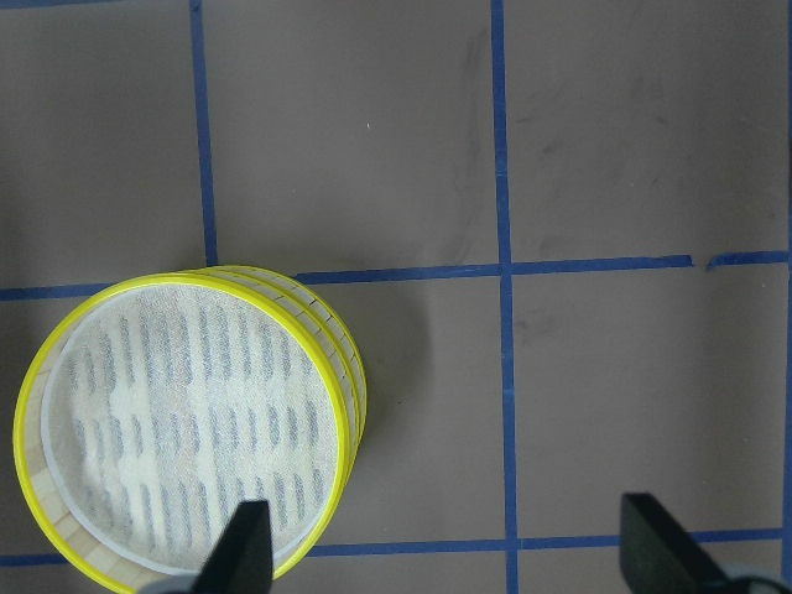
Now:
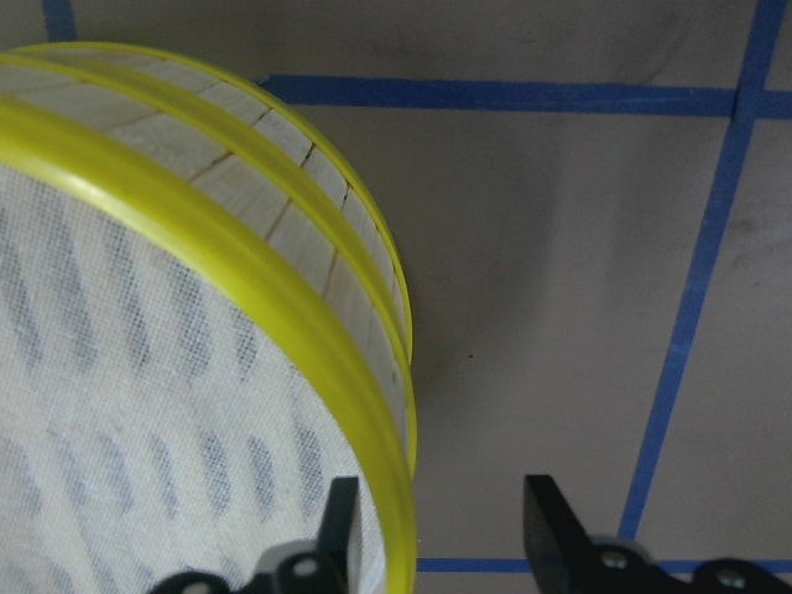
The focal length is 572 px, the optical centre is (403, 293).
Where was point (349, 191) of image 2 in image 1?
[331, 317]
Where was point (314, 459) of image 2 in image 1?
[314, 415]
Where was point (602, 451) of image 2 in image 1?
[481, 457]
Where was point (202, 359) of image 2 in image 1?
[270, 370]
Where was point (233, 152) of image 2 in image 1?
[283, 296]
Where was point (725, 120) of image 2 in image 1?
[498, 277]
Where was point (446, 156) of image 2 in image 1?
[376, 301]
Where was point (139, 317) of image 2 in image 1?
[248, 354]
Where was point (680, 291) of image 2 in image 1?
[499, 359]
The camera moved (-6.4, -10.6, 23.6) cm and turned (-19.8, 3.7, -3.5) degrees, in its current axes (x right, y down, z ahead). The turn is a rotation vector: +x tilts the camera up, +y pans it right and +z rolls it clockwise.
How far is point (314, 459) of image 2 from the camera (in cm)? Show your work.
Match in image 1: (314, 415)
Lens distortion: small
Corrected for the turn = (314, 415) rotated by (19.8, -3.7, 3.5) degrees = (275, 209)
Shift in y = 209 - 459 = -250 px
Pixels from centre = 209 - 293 = -84 px
Depth = (focal length * move down - pixels from centre * move ahead) / shift = (572 * (-10.6) - (-84) * 23.6) / (-250) = (-6063.2 - (-1982.4)) / (-250) = -4080.8 / (-250) = 16.3 cm
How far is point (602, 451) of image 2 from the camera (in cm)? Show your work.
Match in image 1: (481, 457)
Lens distortion: small
Corrected for the turn = (481, 457) rotated by (19.8, -3.7, 3.5) degrees = (437, 258)
Shift in y = 258 - 451 = -193 px
Pixels from centre = 258 - 293 = -35 px
Depth = (focal length * move down - pixels from centre * move ahead) / shift = (572 * (-10.6) - (-35) * 23.6) / (-193) = (-6063.2 - (-826)) / (-193) = -5237.2 / (-193) = 27.1 cm
